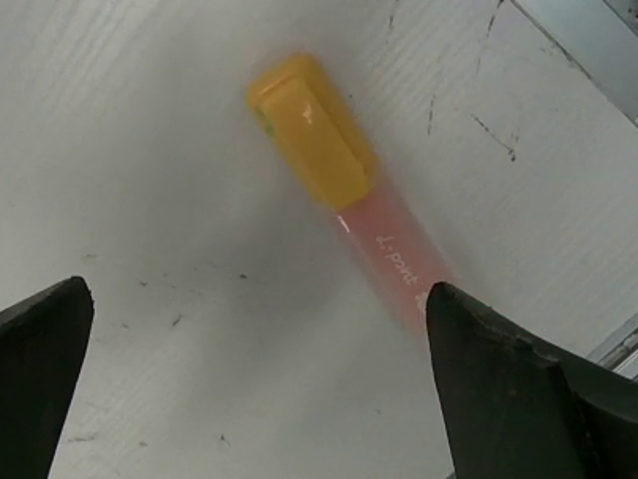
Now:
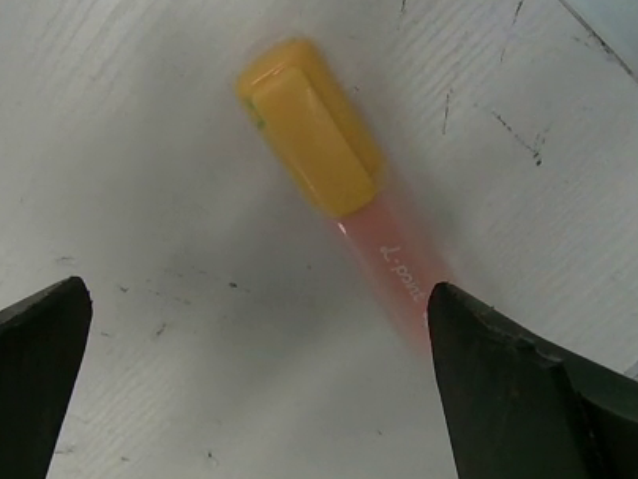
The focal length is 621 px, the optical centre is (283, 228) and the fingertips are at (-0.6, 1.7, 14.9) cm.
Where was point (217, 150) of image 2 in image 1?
[228, 154]
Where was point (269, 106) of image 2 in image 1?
[276, 114]
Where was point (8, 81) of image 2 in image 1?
[38, 95]
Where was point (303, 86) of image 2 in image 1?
[307, 95]
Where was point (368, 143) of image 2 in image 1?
[364, 143]
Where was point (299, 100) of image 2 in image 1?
[303, 107]
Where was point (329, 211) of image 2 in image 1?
[330, 205]
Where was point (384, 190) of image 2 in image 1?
[378, 185]
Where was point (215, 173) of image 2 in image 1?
[226, 174]
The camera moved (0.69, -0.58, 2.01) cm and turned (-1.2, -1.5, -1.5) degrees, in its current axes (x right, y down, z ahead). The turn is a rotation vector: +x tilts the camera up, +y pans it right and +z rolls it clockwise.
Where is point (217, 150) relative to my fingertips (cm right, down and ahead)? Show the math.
Same point in image 1: (228, 154)
Lens distortion: small
Corrected for the turn = (228, 154) rotated by (1.2, 1.5, 1.5) degrees = (246, 140)
Parallax in x = 246 − 217 = 29 px
Pixels from centre = 246 − 283 = -37 px
Depth = (focal length × move right − pixels from centre × move ahead) ÷ parallax = (621 × 0.69 − (-37) × 2.01) ÷ 29 = (428.49 − (-74.37)) ÷ 29 = 502.86 ÷ 29 = 17.3 cm
Right of the camera = (x − centre x) × depth ÷ focal length = (217 − 283) × 17.3 ÷ 621 = -1.8 cm
Down from the camera = (y − centre y) × depth ÷ focal length = (150 − 228) × 17.3 ÷ 621 = -2.2 cm
Offset = (right, down, depth) − fingertips = (-1.8, -2.2, 17.3) − (-0.6, 1.7, 14.9) = (-1.2, -3.9, 2.4) cm
Between the fingers? no
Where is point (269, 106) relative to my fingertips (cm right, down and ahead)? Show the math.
Same point in image 1: (276, 114)
Lens distortion: small
Corrected for the turn = (276, 114) rotated by (1.2, 1.5, 1.5) degrees = (295, 101)
Parallax in x = 295 − 269 = 26 px
Pixels from centre = 295 − 283 = 12 px
Depth = (focal length × move right − pixels from centre × move ahead) ÷ parallax = (621 × 0.69 − 12 × 2.01) ÷ 26 = (428.49 − 24.12) ÷ 26 = 404.37 ÷ 26 = 15.6 cm
Right of the camera = (x − centre x) × depth ÷ focal length = (269 − 283) × 15.6 ÷ 621 = -0.4 cm
Down from the camera = (y − centre y) × depth ÷ focal length = (106 − 228) × 15.6 ÷ 621 = -3.1 cm
Offset = (right, down, depth) − fingertips = (-0.4, -3.1, 15.6) − (-0.6, 1.7, 14.9) = (0.2, -4.8, 0.7) cm
Between the fingers? no
